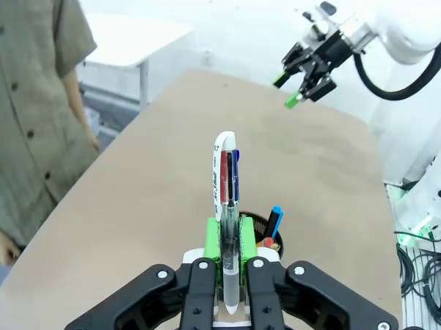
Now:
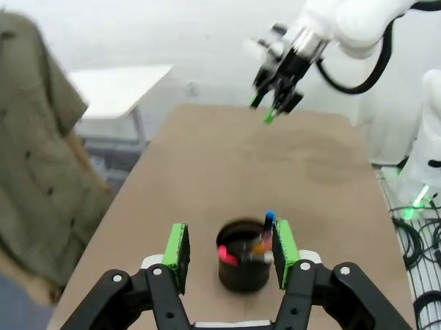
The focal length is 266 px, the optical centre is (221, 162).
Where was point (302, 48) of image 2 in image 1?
[348, 34]
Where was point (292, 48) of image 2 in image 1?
[338, 31]
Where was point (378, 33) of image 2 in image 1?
[435, 41]
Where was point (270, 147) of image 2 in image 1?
[282, 135]
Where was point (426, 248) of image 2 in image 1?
[417, 280]
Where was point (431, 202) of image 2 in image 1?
[430, 233]
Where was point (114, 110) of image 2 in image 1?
[121, 61]
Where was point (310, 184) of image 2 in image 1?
[319, 185]
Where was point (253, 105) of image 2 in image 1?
[275, 85]
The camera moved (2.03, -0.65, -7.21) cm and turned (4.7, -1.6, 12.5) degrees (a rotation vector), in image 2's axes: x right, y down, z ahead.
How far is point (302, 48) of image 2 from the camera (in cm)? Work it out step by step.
Same point in image 1: (348, 34)
Lens distortion: too large to triangulate
Depth ≈ 48.4 cm
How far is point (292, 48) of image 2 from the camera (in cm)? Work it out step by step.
Same point in image 1: (338, 31)
Lens distortion: too large to triangulate
Depth ≈ 48.4 cm
